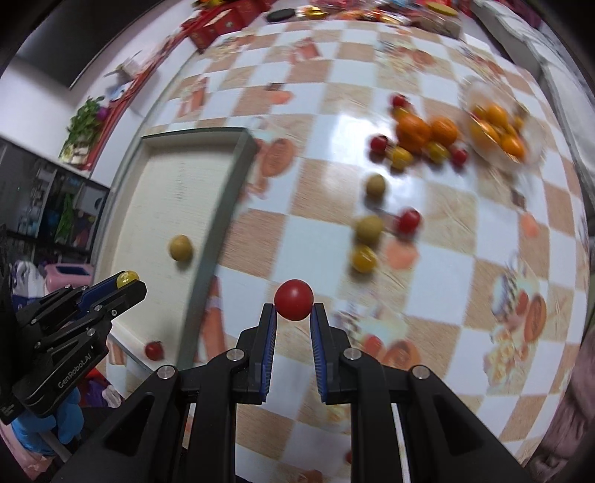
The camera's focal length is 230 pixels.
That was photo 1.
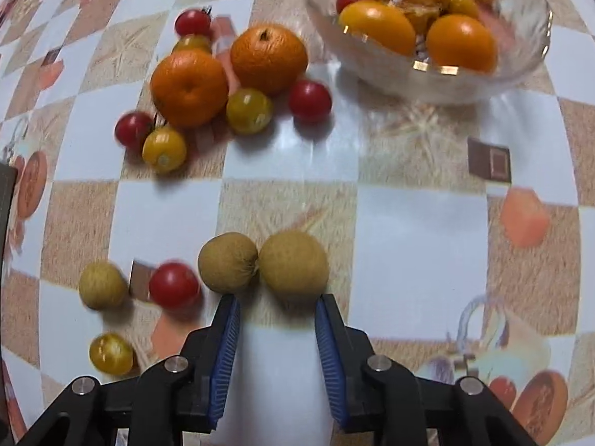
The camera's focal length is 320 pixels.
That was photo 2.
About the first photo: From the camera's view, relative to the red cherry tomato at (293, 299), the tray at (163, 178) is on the left.
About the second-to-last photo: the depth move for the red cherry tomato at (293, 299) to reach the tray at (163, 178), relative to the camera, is farther
